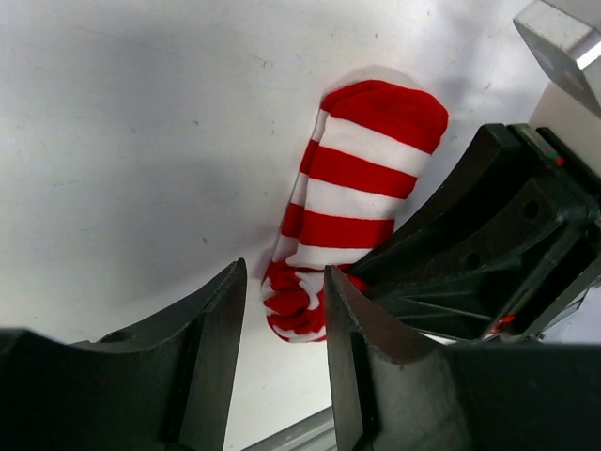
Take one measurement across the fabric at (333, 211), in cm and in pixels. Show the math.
Actual span ≈ 13.9 cm
Opposite edges: (272, 329), (399, 86)
Apparent span = √((399 − 272)² + (329 − 86)²) = 274 px
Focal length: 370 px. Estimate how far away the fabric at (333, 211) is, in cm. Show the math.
Depth = focal length × actual span / apparent span = 370 × 13.9 / 274 = 18.8 cm
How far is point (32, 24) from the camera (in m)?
0.101
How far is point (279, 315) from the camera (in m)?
0.189
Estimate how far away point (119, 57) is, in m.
0.115
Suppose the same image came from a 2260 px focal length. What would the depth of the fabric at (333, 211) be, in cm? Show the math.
Depth = focal length × actual span / apparent span = 2260 × 13.9 / 274 = 114.6 cm
